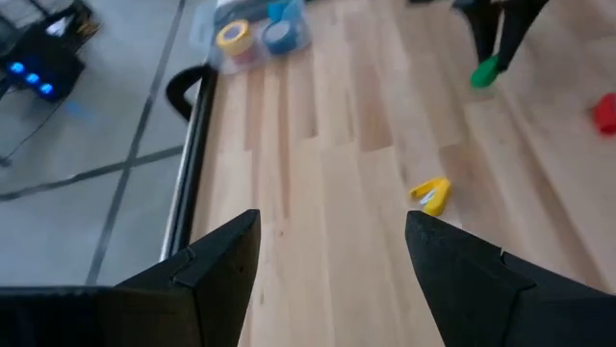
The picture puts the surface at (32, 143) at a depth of 103.2 in.
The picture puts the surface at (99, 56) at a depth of 120.7 in.
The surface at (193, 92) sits 22.1 in from the camera.
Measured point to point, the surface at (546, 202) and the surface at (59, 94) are 142.9 in apart.
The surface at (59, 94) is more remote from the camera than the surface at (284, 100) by 91.5 in.
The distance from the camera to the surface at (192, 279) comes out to 2.4 in.
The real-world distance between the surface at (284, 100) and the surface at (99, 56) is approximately 136.8 in.
